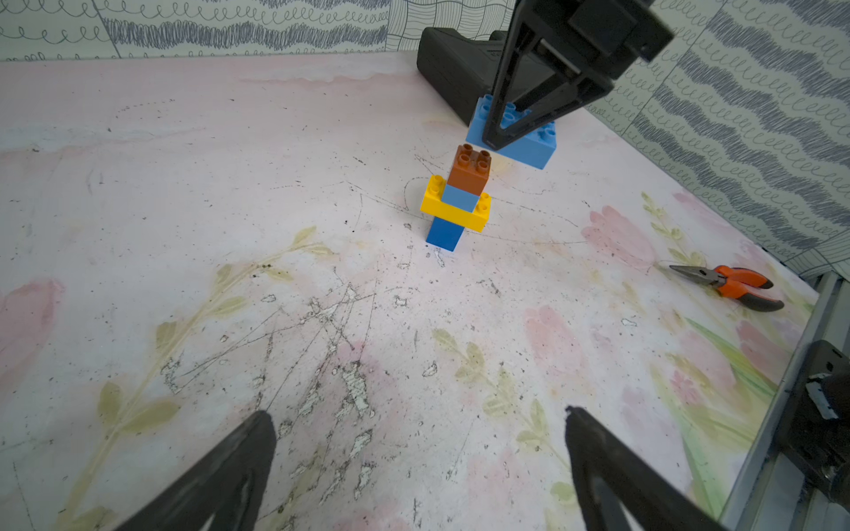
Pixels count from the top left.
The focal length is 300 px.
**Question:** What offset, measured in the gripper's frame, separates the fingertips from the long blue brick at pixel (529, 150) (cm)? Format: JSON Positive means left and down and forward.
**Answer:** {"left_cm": -8.2, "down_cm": -5.5, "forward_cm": 17.0}

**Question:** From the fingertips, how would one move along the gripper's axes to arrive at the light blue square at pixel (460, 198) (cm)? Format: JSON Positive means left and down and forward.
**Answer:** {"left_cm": -3.7, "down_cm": -1.1, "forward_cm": 20.0}

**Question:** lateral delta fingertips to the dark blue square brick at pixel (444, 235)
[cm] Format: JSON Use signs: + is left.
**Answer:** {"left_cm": -2.6}

